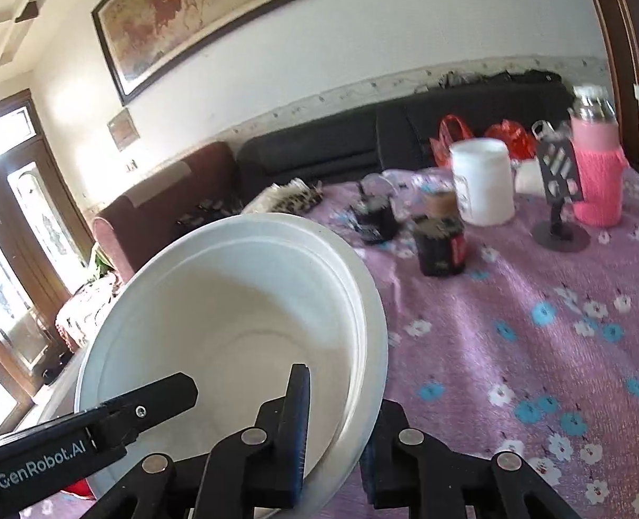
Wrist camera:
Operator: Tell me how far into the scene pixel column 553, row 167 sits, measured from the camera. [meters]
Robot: 0.307m
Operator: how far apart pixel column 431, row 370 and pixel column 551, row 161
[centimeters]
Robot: 29.1cm
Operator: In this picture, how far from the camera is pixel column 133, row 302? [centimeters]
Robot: 15.9cm
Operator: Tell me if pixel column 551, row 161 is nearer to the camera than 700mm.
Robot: Yes
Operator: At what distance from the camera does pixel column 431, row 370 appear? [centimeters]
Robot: 25.3cm
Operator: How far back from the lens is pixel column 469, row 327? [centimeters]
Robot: 27.4cm
